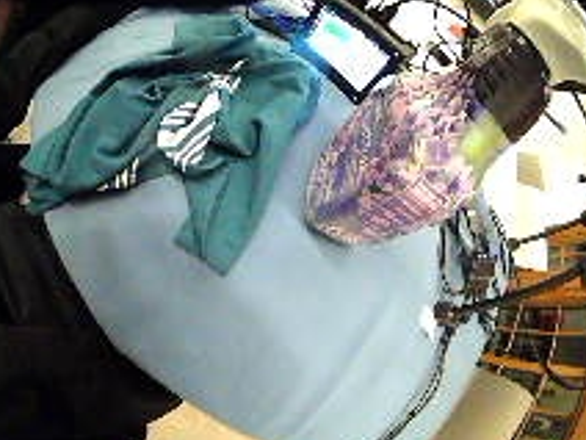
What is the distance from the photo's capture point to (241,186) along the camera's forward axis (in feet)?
0.570

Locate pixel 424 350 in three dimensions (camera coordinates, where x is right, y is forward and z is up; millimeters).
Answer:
(179, 217, -167)

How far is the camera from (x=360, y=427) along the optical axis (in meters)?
0.166

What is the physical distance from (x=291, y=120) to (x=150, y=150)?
0.407 feet

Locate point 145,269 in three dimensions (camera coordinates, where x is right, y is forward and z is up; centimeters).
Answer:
(-12.2, 14.4, -3.8)

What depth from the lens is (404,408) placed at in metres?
0.191

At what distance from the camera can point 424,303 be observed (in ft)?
0.748

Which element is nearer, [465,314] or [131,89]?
[131,89]

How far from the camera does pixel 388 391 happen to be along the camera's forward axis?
0.615 ft

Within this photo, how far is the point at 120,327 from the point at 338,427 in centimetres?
24.6

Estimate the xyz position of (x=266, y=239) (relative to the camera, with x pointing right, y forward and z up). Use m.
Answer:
(-0.023, 0.182, -0.017)

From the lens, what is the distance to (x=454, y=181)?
0.274 feet

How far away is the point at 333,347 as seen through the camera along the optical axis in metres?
0.178

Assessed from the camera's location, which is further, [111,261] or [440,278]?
[440,278]

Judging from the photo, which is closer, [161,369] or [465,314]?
[161,369]

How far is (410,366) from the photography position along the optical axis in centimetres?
20.5

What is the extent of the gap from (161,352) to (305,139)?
0.813 feet

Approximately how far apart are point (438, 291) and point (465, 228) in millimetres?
124

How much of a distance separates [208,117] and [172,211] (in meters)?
0.084

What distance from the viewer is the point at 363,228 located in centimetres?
14.6
